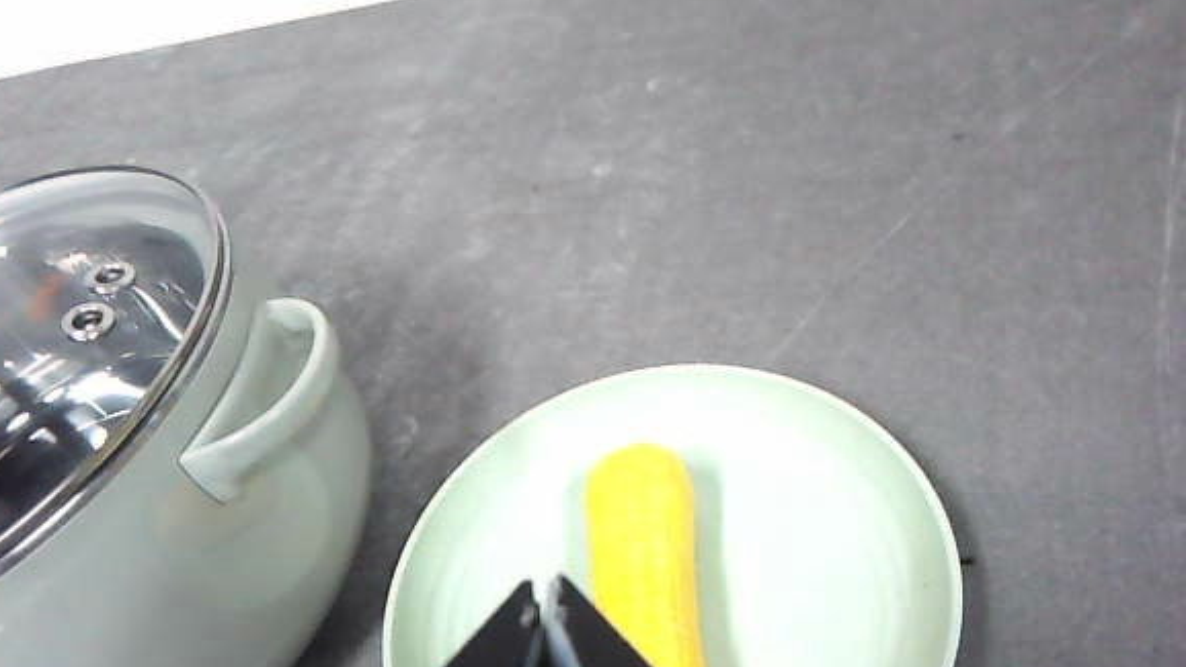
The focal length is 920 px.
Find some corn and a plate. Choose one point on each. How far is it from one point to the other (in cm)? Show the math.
Corn: pixel (641, 489), depth ≈ 33.0 cm
Plate: pixel (827, 555), depth ≈ 33.0 cm
Offset across the image ≈ 7.1 cm
Depth offset = 33.0 - 33.0 = 0.0 cm
Total distance = sqrt(offset across the image^2 + depth offset^2) = sqrt(7.1^2 + 0.0^2) = 7.1 cm
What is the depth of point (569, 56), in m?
0.634
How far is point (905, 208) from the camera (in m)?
0.438
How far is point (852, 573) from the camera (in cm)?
32.3
